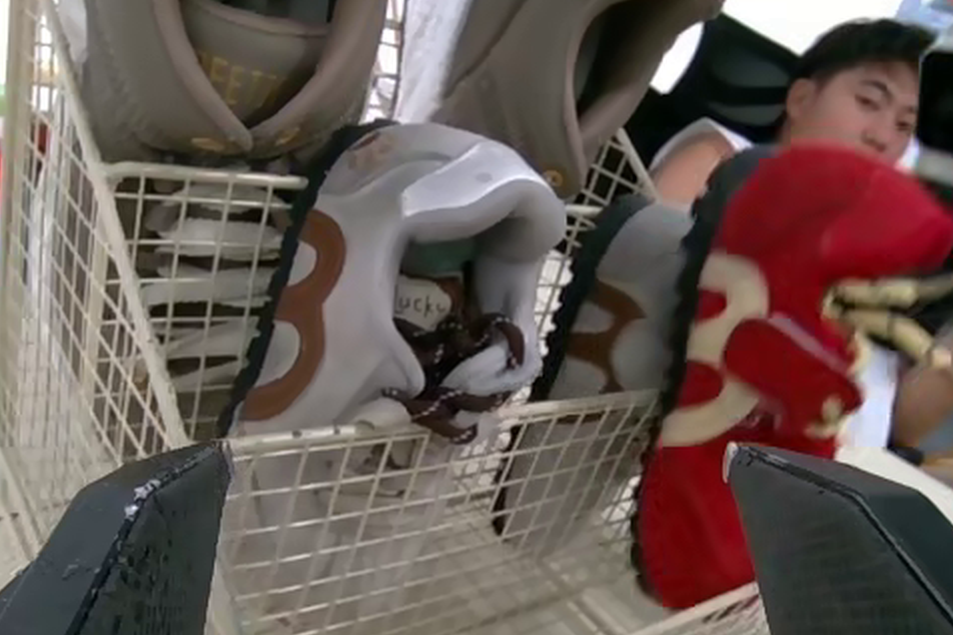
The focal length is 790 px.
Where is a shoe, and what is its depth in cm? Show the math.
Position in the image: (231, 45)
Edge pixels: (87, 50), (377, 50)
Apparent span = 377 − 87 = 290 px
Actual span ≈ 7.6 cm
Depth = focal length × actual span ÷ apparent span = 790 × 7.6 ÷ 290 = 20.7 cm
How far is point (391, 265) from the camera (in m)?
0.203
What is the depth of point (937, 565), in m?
0.067
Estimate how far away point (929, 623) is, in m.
0.065
